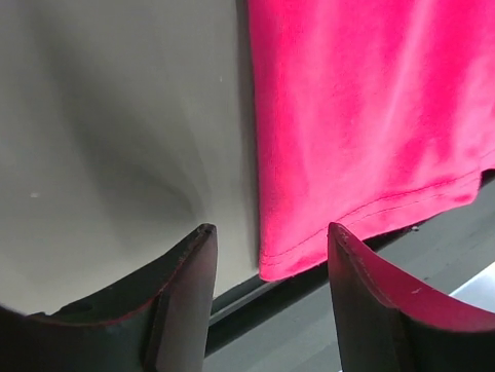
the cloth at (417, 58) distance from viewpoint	0.159 m
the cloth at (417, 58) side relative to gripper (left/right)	right
